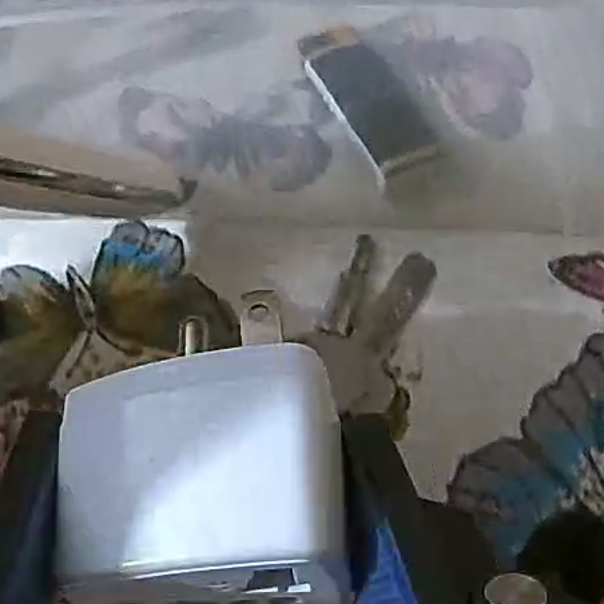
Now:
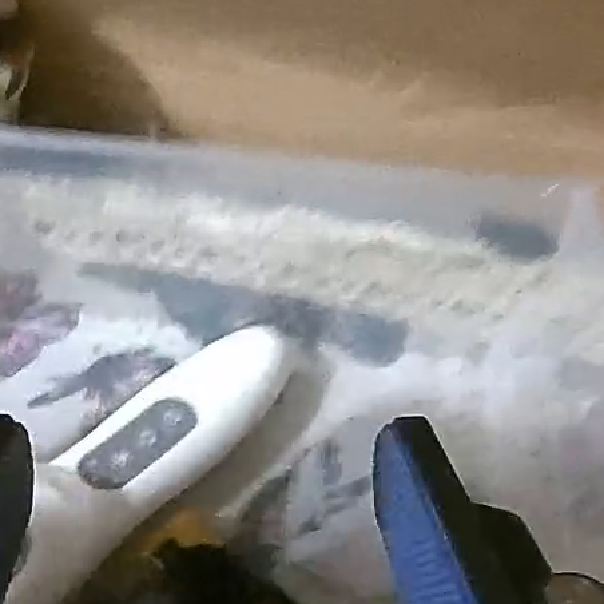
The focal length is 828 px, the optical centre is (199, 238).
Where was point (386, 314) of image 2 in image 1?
out of view
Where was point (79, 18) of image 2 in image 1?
out of view
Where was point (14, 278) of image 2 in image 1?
out of view
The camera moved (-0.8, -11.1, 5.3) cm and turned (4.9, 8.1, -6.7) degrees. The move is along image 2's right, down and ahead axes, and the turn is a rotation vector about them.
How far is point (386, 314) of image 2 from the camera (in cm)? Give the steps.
In image 1: out of view, so can't triangulate
Estimated depth ≈ 28.9 cm
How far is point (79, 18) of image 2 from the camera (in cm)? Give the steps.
In image 1: out of view, so can't triangulate
Estimated depth ≈ 35.9 cm
